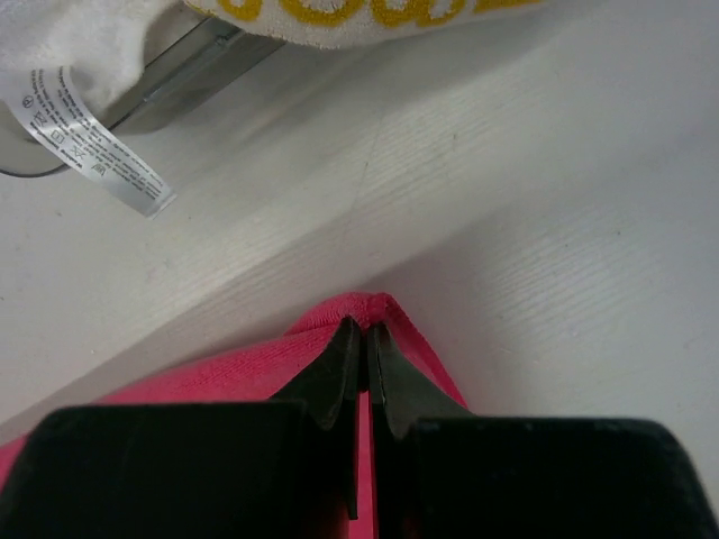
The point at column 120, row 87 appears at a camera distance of 0.161 metres.
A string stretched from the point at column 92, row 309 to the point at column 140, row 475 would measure 0.311 metres.
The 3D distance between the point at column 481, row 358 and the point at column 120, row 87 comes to 0.216 metres.
